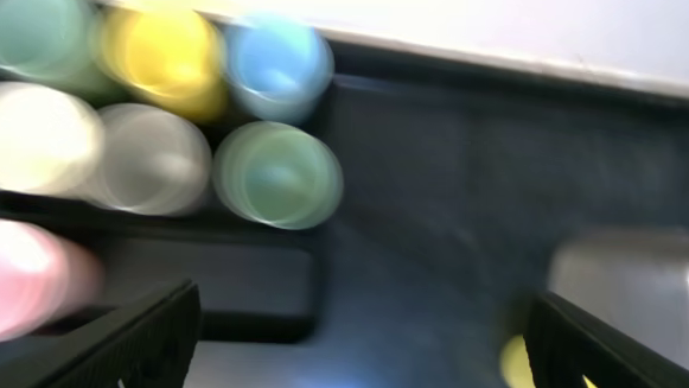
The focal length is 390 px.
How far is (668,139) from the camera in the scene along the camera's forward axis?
472 millimetres

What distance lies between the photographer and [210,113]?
13.12 inches

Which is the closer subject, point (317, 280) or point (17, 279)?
point (17, 279)

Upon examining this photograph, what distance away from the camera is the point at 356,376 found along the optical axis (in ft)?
1.131

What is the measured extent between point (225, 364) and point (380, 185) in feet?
0.703

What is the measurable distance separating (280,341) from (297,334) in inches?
0.61

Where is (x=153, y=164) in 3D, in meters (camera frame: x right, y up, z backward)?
(-0.149, 0.023, -0.298)

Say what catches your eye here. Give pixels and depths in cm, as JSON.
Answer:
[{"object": "green cup", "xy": [279, 173], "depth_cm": 29.2}, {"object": "blue cup", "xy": [279, 63], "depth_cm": 30.6}, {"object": "pink cup", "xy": [20, 275], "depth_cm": 24.2}, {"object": "black tray", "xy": [259, 291], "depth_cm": 34.4}]

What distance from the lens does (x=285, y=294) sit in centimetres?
34.8

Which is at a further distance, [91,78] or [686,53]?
[686,53]

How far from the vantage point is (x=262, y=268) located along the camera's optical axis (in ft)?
1.143

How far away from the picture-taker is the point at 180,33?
291 mm

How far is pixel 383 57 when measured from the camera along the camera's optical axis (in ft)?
1.213

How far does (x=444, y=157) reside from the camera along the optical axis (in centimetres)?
40.7

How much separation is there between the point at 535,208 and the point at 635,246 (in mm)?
127

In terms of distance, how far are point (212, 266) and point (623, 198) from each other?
45.3 cm

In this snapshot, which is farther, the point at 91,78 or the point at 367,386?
the point at 367,386

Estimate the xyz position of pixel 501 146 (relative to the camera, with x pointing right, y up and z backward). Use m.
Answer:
(0.173, 0.052, -0.423)
